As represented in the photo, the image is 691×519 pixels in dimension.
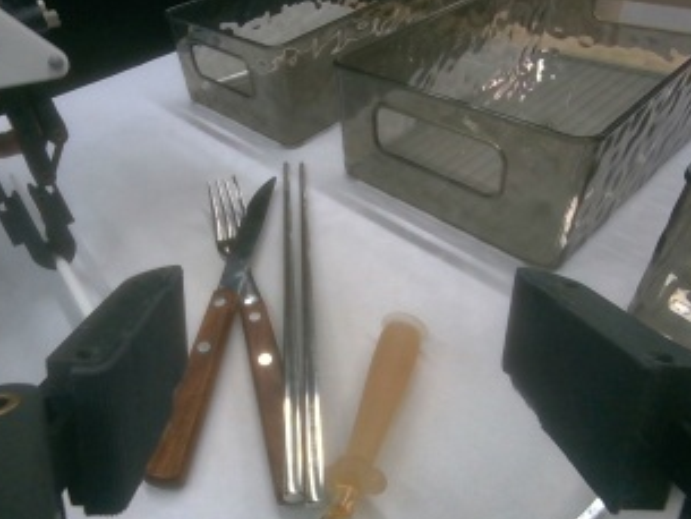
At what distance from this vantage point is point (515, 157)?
232mm

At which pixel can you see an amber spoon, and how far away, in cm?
(381, 377), 21.3 cm

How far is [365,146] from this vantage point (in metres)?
0.306

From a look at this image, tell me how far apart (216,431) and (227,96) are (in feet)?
0.923

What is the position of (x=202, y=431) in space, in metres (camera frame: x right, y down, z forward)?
(-0.060, 0.072, 0.202)

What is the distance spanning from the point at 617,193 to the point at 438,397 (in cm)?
15.0

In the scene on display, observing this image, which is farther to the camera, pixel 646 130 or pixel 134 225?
pixel 134 225

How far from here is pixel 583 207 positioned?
0.781 feet

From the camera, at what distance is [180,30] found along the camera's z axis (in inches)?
15.37

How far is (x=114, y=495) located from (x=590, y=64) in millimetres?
477

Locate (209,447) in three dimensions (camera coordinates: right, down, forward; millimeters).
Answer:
(-56, 77, 197)

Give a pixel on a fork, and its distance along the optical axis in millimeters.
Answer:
(223, 211), 312 millimeters

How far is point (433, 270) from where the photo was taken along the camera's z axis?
0.266 metres

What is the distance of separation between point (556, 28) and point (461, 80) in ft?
0.395

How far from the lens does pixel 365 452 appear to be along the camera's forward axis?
191mm

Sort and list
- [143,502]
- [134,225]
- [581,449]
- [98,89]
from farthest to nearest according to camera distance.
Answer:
[98,89] > [134,225] > [143,502] > [581,449]

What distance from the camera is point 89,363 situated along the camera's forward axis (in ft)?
0.204

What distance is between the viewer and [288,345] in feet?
0.748

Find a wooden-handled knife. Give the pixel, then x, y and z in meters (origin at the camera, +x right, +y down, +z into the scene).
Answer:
(261,332), at (-0.040, 0.034, 0.228)

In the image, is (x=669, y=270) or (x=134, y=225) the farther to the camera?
(x=134, y=225)
